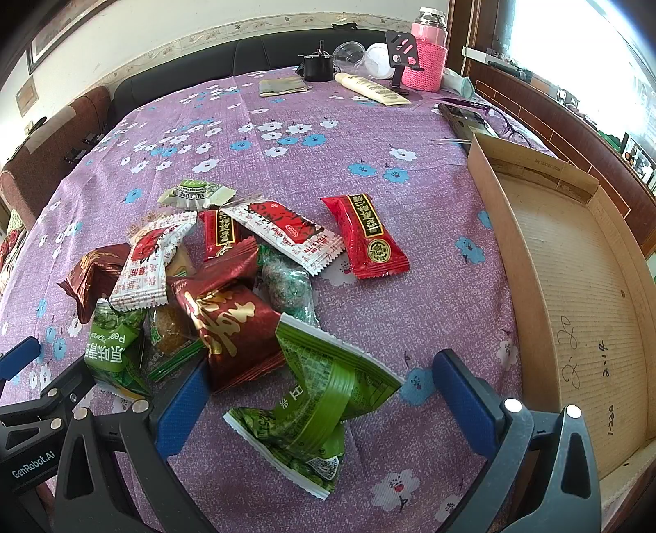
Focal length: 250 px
**What is the direct line distance between the surface at (487, 358) and the surface at (134, 158)? A rough figure will do.**
around 0.41 metres

**Depth check: which is nearer the camera, the surface at (163, 340) or the crumpled green pea packet @ (320, 402)?**
the crumpled green pea packet @ (320, 402)

**please estimate depth for the white-and-red packet @ (287, 234)
A rough figure will do.**
around 0.14 metres

